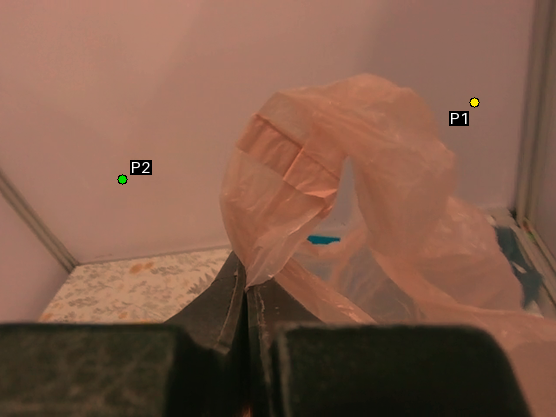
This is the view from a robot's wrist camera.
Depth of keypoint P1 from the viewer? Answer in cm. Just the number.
70.2
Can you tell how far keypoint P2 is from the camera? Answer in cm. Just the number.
88.8
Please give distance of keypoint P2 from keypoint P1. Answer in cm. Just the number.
76.3
